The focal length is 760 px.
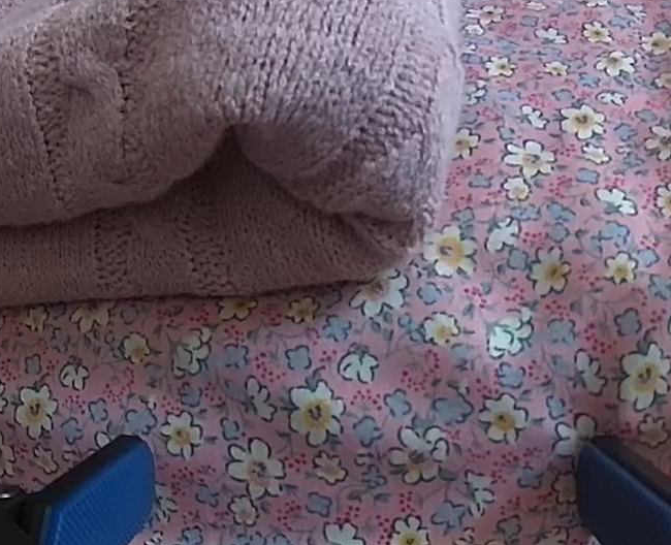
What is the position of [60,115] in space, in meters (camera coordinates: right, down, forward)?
(-0.056, -0.032, 0.148)

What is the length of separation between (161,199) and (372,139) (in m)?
0.05

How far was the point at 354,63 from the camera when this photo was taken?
13.2 centimetres

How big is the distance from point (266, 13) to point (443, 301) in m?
0.07

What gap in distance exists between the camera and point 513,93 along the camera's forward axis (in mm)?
195

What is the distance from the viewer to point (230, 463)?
6.58 inches

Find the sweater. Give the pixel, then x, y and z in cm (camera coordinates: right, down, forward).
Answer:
(119, 57), at (-4.2, -4.1, 14.0)

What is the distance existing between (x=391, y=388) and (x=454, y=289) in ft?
0.08

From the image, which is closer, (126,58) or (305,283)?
(126,58)

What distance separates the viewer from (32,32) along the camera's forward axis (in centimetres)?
14.8

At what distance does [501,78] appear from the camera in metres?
0.20

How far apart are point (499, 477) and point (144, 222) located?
9.4 centimetres

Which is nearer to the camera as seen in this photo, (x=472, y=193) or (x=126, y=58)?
(x=126, y=58)

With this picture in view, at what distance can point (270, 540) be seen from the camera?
0.16 metres

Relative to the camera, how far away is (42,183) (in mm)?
156

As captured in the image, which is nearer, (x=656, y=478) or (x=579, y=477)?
(x=656, y=478)

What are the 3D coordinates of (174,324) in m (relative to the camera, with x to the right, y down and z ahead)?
(-0.038, 0.012, 0.178)

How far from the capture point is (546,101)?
192 mm
